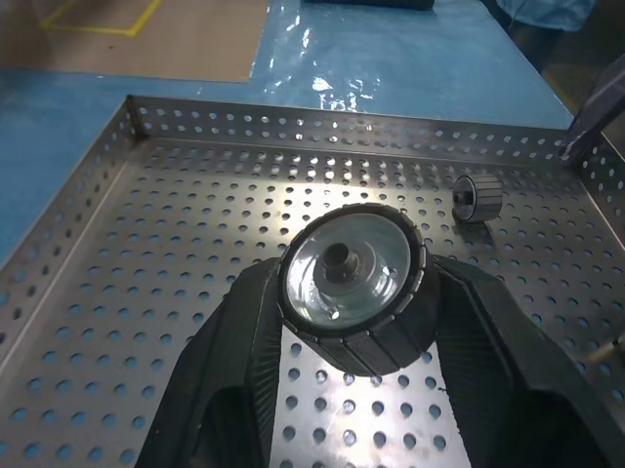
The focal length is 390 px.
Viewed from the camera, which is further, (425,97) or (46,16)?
(46,16)

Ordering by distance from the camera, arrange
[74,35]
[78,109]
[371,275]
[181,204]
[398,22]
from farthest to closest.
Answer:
1. [398,22]
2. [74,35]
3. [78,109]
4. [181,204]
5. [371,275]

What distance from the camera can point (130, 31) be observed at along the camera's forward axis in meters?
0.516

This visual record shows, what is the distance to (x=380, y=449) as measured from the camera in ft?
0.622

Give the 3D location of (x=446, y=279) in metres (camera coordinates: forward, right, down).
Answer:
(0.086, 0.030, 0.009)

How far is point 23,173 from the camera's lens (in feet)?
1.042

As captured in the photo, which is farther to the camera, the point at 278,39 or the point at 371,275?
the point at 278,39

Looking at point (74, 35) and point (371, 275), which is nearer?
point (371, 275)

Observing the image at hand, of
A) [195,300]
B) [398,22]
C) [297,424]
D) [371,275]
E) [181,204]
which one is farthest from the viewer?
[398,22]

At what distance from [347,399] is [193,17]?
22.78 inches

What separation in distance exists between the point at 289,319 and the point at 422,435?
0.144 meters

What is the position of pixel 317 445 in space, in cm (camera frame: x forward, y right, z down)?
(19.1, 0.3, 10.3)

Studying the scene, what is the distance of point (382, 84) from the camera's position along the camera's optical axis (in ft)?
1.474

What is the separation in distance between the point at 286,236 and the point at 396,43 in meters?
0.392

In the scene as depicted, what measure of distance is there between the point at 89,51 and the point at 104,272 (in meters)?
0.364

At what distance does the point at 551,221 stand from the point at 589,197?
52 millimetres

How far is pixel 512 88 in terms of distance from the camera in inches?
17.99

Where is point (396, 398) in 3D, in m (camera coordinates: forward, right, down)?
(0.207, 0.046, 0.086)

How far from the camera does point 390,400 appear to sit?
20.6 cm

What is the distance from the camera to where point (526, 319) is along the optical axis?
0.068 meters

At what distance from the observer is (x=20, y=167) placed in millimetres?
322

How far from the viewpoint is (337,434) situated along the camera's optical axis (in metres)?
0.194

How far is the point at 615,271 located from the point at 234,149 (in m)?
0.314
